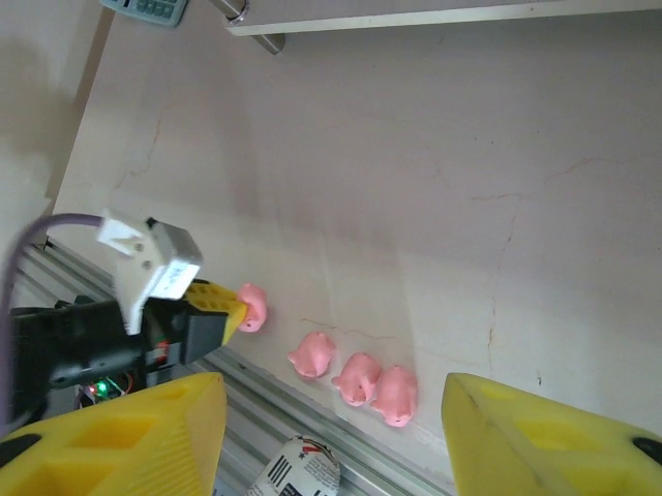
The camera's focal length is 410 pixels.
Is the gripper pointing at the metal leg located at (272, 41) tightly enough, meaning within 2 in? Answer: no
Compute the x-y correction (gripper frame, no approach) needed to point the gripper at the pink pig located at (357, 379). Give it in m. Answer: Move 0.020 m to the right and 0.173 m down.
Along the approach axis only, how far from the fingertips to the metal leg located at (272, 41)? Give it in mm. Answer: Looks like 424 mm.
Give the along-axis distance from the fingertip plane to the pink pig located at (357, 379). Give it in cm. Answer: 17.9 cm more.
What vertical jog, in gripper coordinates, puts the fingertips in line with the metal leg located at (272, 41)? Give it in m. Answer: Go 0.075 m up.
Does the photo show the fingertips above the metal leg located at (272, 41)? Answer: No.
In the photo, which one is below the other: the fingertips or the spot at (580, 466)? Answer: The spot at (580, 466) appears below the fingertips in the photo.
